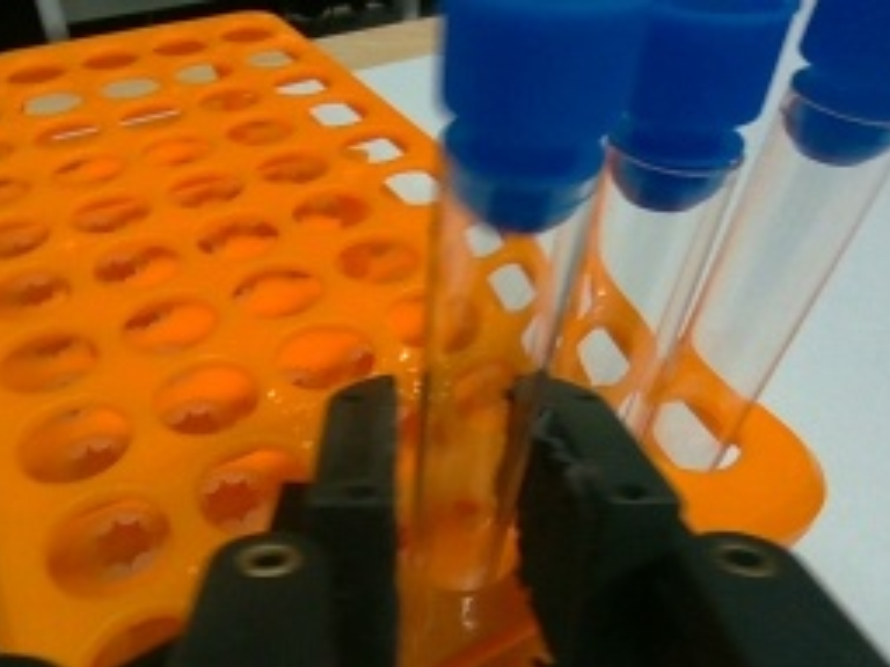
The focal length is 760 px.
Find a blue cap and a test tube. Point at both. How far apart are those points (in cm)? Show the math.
Blue cap: at (540, 53), depth ≈ 4.8 cm
Test tube: at (884, 46), depth ≈ 7.4 cm
Offset across the image ≈ 4.2 cm
Depth offset = 7.4 - 4.8 = 2.6 cm
Straight-line distance = √(offset across the image² + depth offset²) = √(4.2² + 2.6²) = 4.9 cm
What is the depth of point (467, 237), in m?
0.060
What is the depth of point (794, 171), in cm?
9.0
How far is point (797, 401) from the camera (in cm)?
20.0
